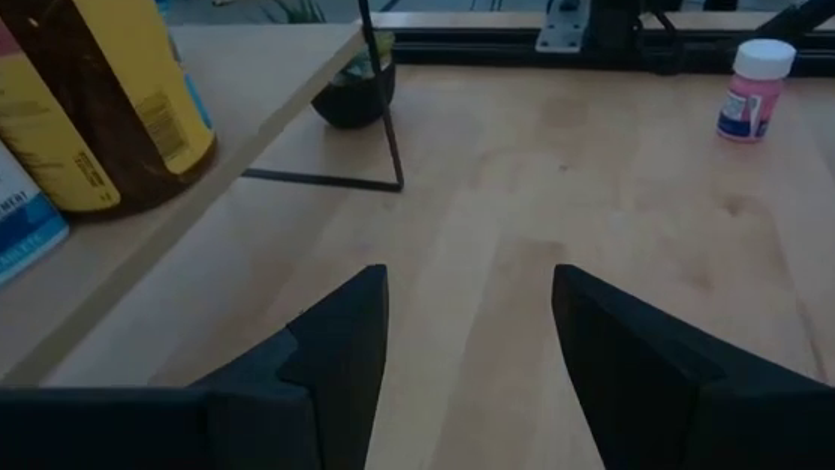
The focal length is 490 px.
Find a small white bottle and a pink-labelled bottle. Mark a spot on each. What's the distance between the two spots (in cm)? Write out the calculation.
Small white bottle: pixel (5, 224), depth ≈ 16.4 cm
Pink-labelled bottle: pixel (765, 56), depth ≈ 37.3 cm
Offset across the image ≈ 42.4 cm
Depth offset = 37.3 − 16.4 = 20.9 cm
Total distance = √(offset across the image² + depth offset²) = √(42.4² + 20.9²) = 47.3 cm
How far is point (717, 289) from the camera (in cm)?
30.7
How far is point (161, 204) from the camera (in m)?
0.196
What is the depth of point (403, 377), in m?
0.287
